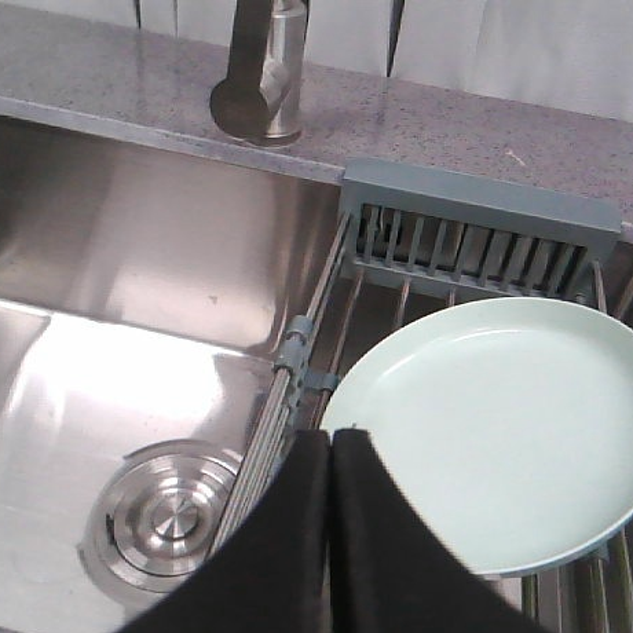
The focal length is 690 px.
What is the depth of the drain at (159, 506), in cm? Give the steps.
Actual span: about 12.8 cm
Opposite edges: (124, 603), (183, 441)
Span in pixels = sqrt((183 - 124)^2 + (603 - 441)^2) = 172 px
Depth = focal length * actual span / span in pixels = 690 * 12.8 / 172 = 51.3 cm
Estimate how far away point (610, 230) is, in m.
0.465
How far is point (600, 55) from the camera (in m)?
0.574
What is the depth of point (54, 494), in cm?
51.3
